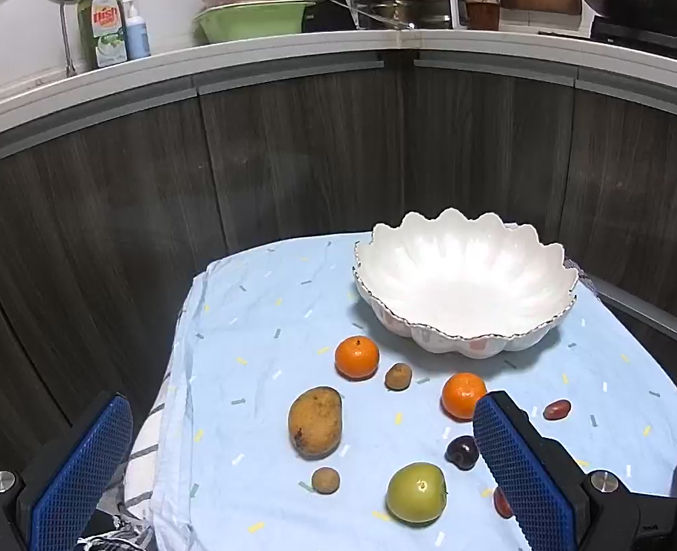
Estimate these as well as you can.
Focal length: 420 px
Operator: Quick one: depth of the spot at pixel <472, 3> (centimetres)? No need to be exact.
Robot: 96 centimetres
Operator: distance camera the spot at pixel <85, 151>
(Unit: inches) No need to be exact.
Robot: 19 inches
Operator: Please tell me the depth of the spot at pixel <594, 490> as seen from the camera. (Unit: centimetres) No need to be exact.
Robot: 7 centimetres
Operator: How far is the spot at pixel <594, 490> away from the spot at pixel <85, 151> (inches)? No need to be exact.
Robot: 25 inches
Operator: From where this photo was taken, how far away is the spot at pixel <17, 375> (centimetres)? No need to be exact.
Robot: 52 centimetres
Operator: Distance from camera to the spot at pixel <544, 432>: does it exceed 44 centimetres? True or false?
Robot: False
